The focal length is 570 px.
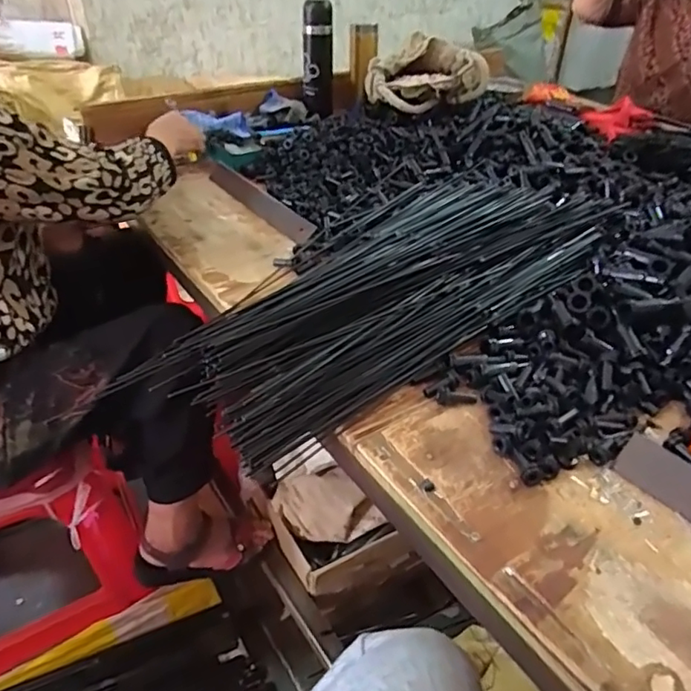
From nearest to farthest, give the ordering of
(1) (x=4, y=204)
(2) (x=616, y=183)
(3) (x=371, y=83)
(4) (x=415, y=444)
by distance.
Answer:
(4) (x=415, y=444) → (1) (x=4, y=204) → (2) (x=616, y=183) → (3) (x=371, y=83)

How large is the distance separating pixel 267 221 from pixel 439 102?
51.9 centimetres

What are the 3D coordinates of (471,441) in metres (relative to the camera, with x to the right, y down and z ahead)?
(0.116, 0.089, 0.523)

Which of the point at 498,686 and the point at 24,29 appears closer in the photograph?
the point at 498,686

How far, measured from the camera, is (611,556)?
43.2cm

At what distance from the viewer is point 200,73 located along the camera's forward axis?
2.543 m

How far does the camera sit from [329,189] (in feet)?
2.923

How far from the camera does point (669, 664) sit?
36.9 cm

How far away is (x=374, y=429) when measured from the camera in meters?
0.533

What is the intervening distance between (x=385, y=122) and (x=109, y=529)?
0.896 m

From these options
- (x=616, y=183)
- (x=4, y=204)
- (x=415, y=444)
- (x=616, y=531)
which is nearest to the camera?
(x=616, y=531)

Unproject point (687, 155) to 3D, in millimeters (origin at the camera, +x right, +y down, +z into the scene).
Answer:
(540, -299, 894)

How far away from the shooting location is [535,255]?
2.301 feet

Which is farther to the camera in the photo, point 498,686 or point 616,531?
point 498,686

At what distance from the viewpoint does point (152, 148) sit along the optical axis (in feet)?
2.706

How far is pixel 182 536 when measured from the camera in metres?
0.937

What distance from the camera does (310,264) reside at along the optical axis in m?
0.741

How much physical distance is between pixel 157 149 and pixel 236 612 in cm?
85.6

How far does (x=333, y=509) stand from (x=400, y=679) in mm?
593

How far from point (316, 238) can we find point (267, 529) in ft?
1.897

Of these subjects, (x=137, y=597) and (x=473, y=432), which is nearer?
(x=473, y=432)

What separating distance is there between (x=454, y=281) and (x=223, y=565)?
2.126 ft

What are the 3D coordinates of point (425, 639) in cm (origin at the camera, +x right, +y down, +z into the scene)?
(6.5, 24.0, 46.3)
